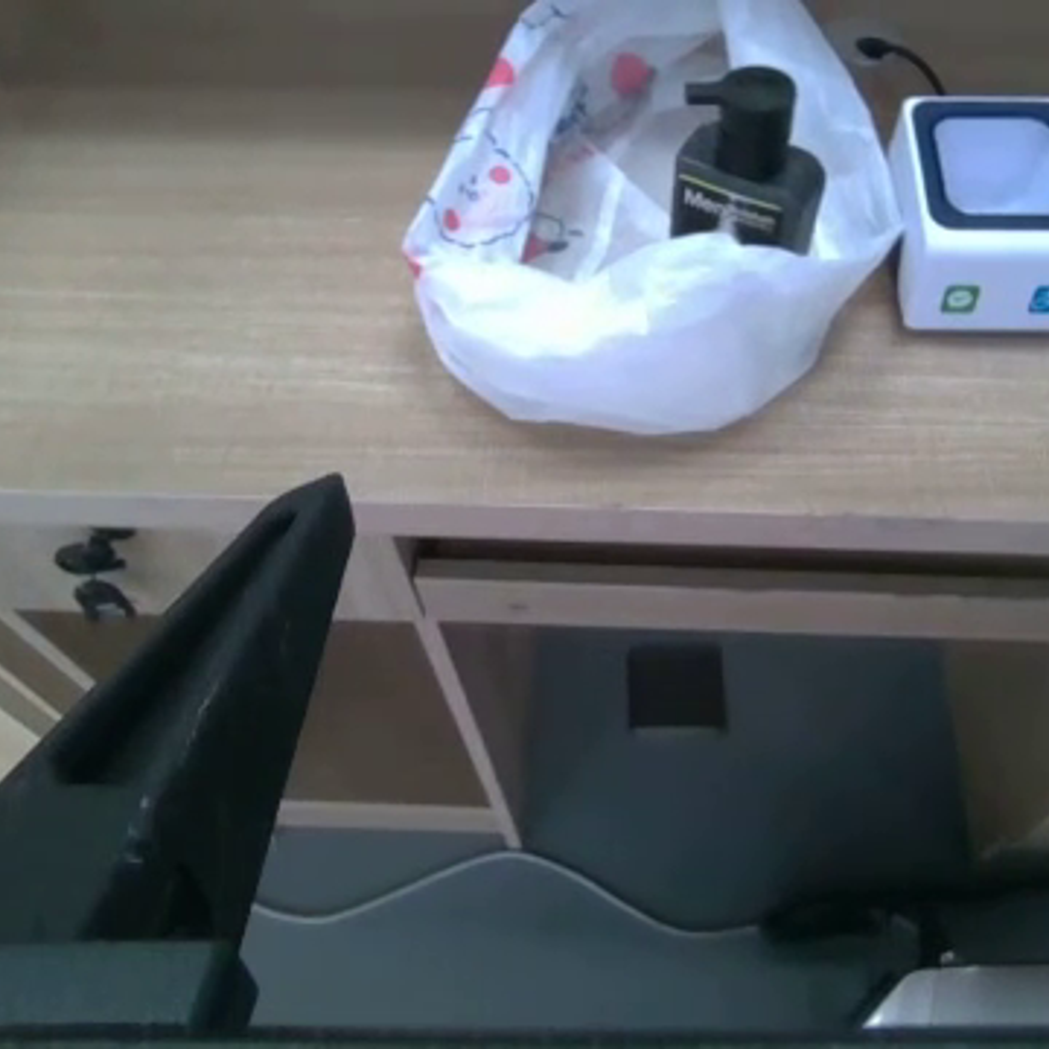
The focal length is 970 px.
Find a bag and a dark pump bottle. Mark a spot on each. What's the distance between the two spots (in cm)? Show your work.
Bag: at (625, 330), depth ≈ 41.1 cm
Dark pump bottle: at (750, 179), depth ≈ 42.0 cm
Difference in the image plane ≈ 8.8 cm
Depth difference = 42.0 − 41.1 = 0.9 cm
Straight-line distance = √(difference in the image plane² + depth difference²) = √(8.8² + 0.9²) = 8.8 cm
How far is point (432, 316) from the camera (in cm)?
45.2
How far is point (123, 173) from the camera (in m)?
0.575
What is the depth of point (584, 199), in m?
0.555
